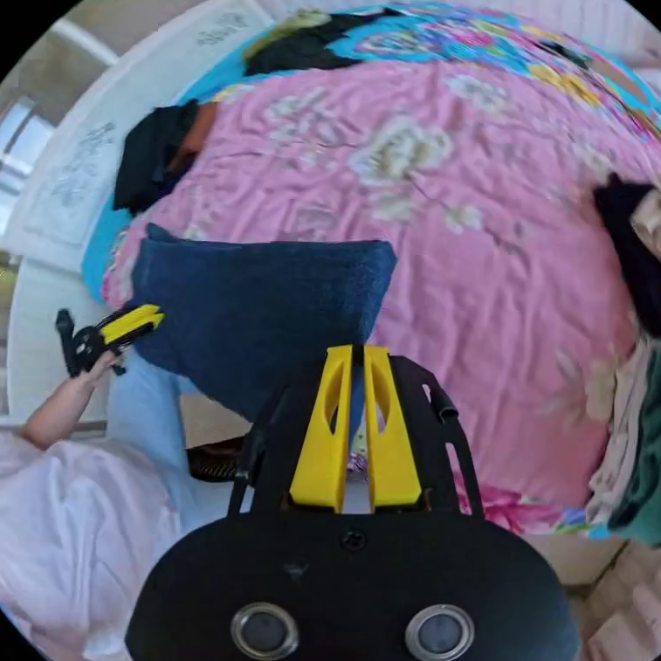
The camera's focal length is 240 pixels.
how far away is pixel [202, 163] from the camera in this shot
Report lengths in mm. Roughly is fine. 588 mm.
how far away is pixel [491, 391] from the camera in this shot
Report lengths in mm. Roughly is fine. 255 mm.
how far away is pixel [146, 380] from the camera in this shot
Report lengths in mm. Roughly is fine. 553 mm.
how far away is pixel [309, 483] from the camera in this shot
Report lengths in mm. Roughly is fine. 59 mm.
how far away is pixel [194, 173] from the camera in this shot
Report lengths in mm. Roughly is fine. 595 mm.
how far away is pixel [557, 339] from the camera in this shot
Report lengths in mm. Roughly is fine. 232 mm.
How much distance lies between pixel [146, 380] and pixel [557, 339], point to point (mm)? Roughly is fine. It's about 866 mm.
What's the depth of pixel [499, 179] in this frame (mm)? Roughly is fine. Somewhere near 298 mm.
